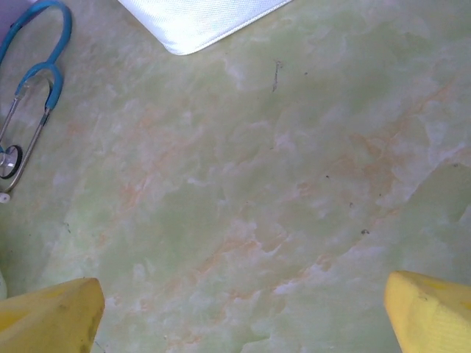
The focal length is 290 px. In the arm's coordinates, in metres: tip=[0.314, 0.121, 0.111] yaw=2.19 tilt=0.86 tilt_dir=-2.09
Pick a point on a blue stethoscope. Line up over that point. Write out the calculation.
Blue stethoscope: at (13, 162)
Spot straight below the gripper: (314, 280)
Gap right in the picture ≈ -0.361 m
Gap up in the picture ≈ 0.147 m
Picture right, in the arm's axes = (cos(yaw), sin(yaw)) = (cos(2.19), sin(2.19)) = (-0.580, 0.814)
Picture up, in the arm's axes = (-sin(yaw), cos(yaw)) = (-0.814, -0.580)
Move = gap right × picture right + gap up × picture up = -0.361 × (-0.580, 0.814) + 0.147 × (-0.814, -0.580) = (0.090, -0.379) m
Goal = tip + move = (0.314, 0.121) + (0.090, -0.379) = (0.404, -0.258) m
Length of the move = √(0.090² + (-0.379)²) = 0.390 m
Lined up before moving (within 0.02 m)? 0.390 ≥ 0.02, so no
